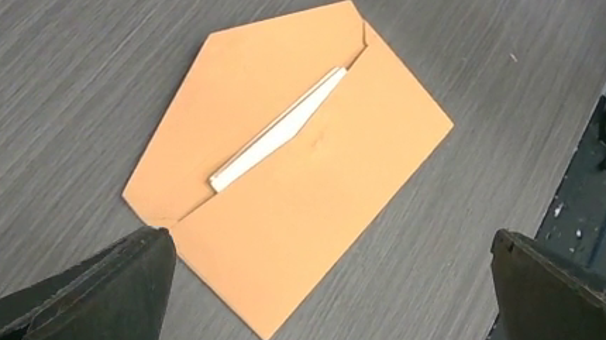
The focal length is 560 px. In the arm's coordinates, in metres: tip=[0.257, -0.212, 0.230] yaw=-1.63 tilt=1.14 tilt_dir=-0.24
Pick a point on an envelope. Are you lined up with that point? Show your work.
Envelope: pixel (262, 239)
Where the gripper would land, going straight down: (204, 274)
Gap right in the image ≈ 0.037 m
Gap up in the image ≈ 0.023 m
Image right, in the arm's axes = (cos(yaw), sin(yaw)) = (cos(-1.63), sin(-1.63)) = (-0.059, -0.998)
Image up, in the arm's axes = (-sin(yaw), cos(yaw)) = (0.998, -0.059)
Move = gap right × image right + gap up × image up = 0.037 × (-0.059, -0.998) + 0.023 × (0.998, -0.059) = (0.021, -0.038) m
Goal = tip + move = (0.257, -0.212) + (0.021, -0.038) = (0.278, -0.250) m
Length of the move = √(0.021² + (-0.038)²) = 0.043 m
Lined up (within 0.02 m)? 0.043 ≥ 0.02, so no
